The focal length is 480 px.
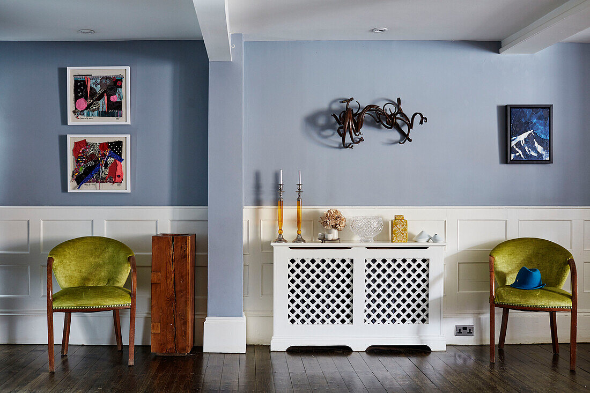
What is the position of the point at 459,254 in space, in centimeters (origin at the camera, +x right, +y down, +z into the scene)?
(130, 46, 379)

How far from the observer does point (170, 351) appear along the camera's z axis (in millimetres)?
3439

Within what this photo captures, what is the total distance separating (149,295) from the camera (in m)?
3.78

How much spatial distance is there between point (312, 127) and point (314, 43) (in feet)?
2.19

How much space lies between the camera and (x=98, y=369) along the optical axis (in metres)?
3.14

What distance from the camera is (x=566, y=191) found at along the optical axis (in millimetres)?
3838

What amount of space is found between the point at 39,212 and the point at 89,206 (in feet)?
1.31

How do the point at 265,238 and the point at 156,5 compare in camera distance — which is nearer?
the point at 156,5

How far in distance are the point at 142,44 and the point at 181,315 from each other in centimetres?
214

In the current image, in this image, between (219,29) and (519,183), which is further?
(519,183)

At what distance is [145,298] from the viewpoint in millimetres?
3773

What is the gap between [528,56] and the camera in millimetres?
3828

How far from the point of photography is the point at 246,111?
149 inches

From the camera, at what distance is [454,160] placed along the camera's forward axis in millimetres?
3805

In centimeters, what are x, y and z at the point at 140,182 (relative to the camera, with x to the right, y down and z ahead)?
(-123, -11, 380)

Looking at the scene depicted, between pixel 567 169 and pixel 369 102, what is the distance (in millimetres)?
1687

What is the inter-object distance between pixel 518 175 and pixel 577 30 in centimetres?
112

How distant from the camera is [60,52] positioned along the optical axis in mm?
3816

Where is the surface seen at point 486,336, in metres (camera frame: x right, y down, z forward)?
(1.51, 1.10, 3.75)

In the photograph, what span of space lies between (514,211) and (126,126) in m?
3.17

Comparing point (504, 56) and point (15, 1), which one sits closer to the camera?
point (15, 1)
